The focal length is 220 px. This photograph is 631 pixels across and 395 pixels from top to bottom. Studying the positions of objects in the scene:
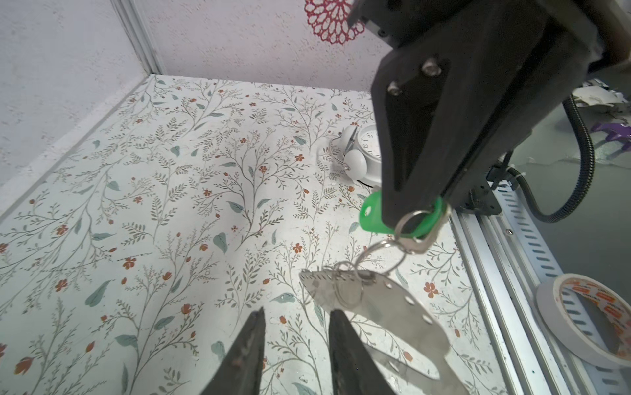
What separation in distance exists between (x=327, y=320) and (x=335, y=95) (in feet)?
1.631

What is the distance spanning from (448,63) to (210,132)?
47.4 cm

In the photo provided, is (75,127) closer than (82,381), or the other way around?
(82,381)

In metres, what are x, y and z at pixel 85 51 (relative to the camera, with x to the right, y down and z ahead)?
(-0.465, -0.299, 0.487)

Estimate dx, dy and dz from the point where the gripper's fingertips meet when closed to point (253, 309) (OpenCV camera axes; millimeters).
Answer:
(-53, 82, 183)

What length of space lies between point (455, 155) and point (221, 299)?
290 millimetres

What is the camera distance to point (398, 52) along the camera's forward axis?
107 mm

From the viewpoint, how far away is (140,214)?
356mm

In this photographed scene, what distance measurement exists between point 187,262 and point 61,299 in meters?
0.153

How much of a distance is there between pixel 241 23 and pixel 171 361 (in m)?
0.671

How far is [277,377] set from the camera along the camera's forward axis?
23.8 cm

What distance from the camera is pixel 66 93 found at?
45.8cm

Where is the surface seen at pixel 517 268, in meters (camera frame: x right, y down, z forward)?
(0.313, 0.096, 0.310)

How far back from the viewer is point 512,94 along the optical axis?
0.255ft

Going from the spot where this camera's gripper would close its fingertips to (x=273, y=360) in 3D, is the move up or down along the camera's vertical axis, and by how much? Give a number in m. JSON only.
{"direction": "down", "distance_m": 0.121}

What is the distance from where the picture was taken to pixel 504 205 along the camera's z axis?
1.234 feet

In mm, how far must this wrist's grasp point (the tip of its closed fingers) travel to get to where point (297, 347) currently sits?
196

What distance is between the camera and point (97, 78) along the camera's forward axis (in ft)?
1.703

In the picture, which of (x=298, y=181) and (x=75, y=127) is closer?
(x=298, y=181)

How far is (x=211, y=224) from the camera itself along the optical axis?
0.347 meters

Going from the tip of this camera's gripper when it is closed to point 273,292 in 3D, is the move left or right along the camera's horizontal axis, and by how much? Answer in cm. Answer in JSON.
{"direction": "left", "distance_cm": 2.9}

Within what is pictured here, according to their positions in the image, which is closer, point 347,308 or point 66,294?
point 347,308

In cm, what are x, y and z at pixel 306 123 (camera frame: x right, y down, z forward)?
(2.1, -15.3, 50.1)

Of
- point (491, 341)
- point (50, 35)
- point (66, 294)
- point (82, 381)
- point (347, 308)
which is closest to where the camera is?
point (347, 308)

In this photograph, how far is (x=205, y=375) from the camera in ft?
0.782

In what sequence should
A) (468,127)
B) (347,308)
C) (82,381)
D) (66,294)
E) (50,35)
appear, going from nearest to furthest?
1. (468,127)
2. (347,308)
3. (82,381)
4. (66,294)
5. (50,35)

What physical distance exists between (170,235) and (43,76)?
0.404 meters
